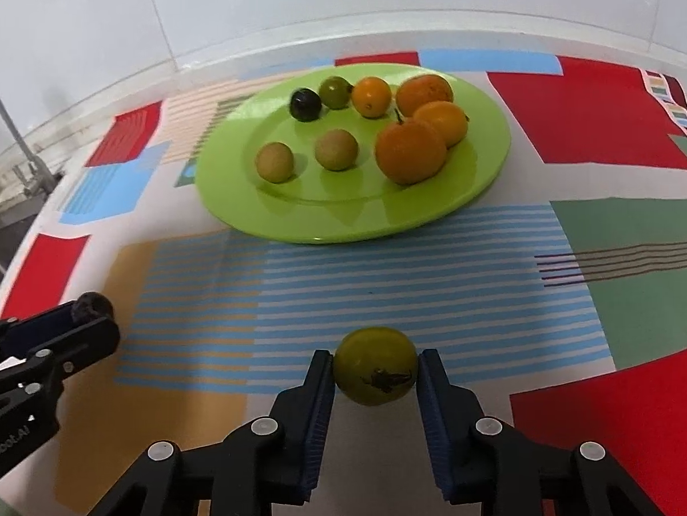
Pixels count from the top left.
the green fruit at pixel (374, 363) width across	0.027 meters
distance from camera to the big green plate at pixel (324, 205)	0.195 meters
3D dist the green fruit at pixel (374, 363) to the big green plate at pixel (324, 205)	0.114 meters
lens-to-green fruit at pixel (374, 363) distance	0.105 meters
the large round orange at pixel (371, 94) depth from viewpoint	0.237 meters
